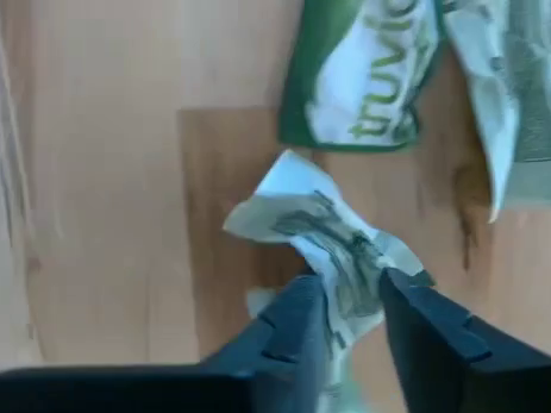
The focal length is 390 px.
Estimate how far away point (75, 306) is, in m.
0.115
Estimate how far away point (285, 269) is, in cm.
11.2
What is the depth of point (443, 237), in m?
0.111
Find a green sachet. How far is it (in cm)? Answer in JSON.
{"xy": [368, 41], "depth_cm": 9.5}
